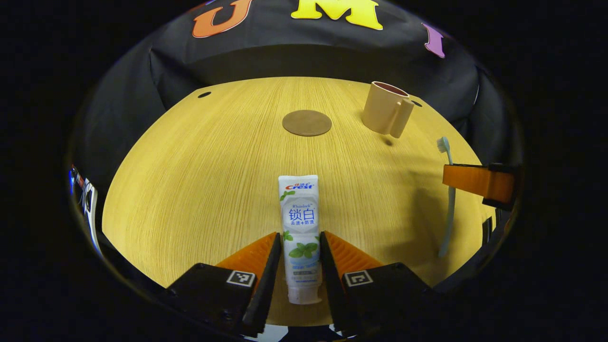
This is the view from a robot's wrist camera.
* **viewer distance to the spot at (251,229):** 14 centimetres
* **the spot at (260,83) observed depth:** 40 centimetres
* **camera range to the spot at (222,204):** 16 centimetres
